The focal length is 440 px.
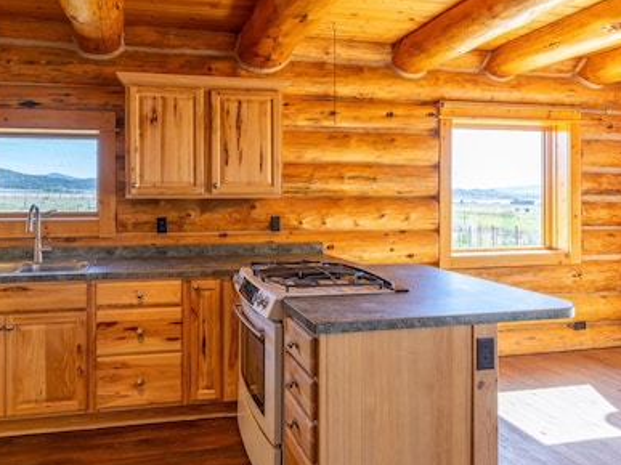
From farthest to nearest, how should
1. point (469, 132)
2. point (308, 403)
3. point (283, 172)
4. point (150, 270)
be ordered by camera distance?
point (469, 132), point (283, 172), point (150, 270), point (308, 403)

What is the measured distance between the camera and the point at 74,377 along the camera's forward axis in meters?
2.48

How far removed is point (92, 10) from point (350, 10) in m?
1.76

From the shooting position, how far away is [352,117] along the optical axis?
3.60 metres

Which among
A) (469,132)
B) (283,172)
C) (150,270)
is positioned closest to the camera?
(150,270)

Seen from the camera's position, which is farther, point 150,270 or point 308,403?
point 150,270

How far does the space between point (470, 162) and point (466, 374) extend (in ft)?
9.09

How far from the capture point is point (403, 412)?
1733 millimetres

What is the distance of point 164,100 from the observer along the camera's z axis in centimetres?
277

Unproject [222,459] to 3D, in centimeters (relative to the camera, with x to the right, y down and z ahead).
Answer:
(-48, 119, 238)

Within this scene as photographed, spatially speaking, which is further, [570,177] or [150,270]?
[570,177]

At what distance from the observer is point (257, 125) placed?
9.87 ft

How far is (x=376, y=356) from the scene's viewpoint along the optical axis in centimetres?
168

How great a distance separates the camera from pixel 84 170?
3.02 meters

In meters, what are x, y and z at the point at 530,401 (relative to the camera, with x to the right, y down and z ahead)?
(1.42, 1.11, 3.32)

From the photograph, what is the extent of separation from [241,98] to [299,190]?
0.88m

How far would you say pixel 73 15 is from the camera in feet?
7.26

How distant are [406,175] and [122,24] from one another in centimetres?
248

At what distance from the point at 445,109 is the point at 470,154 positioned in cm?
55

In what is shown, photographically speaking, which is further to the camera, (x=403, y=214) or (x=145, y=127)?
(x=403, y=214)

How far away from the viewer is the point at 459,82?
12.8 feet

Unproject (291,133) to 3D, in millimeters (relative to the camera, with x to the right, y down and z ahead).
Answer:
(-169, -786, 3441)

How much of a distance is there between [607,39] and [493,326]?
98.7 inches
